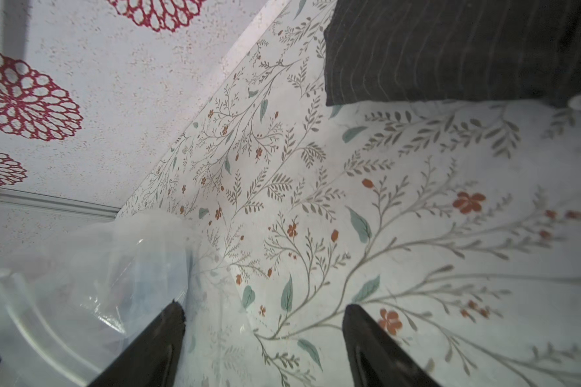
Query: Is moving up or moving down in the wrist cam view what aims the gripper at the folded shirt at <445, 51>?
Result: up
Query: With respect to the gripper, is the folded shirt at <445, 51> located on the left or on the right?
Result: right
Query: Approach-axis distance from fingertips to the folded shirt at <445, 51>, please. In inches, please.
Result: 4.0
